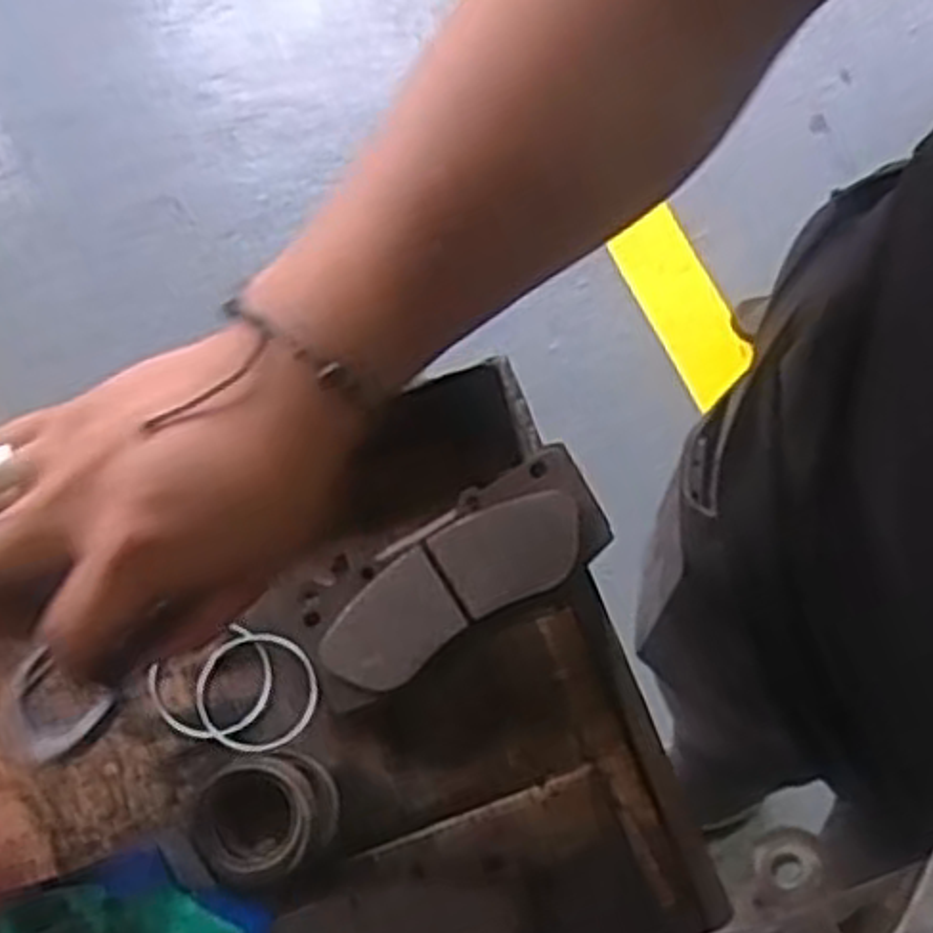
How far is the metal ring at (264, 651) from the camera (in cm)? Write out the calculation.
Edges: (195, 691), (320, 691)
True span ≈ 5.5 cm
Span in the image = 320 − 195 = 125 px
Focal length ≈ 1150 px
Distance = focal length × true span / span in the image = 1150 × 5.5 / 125 = 50.6 cm
